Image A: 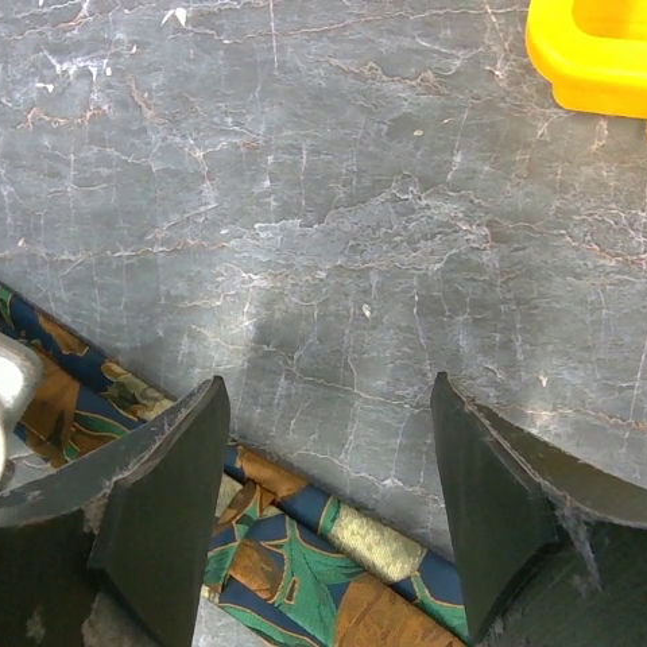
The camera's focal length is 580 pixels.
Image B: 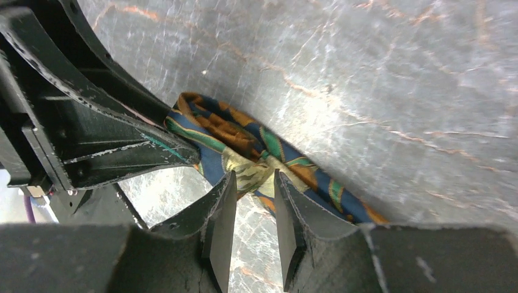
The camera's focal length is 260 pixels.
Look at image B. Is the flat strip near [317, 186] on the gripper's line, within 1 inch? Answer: no
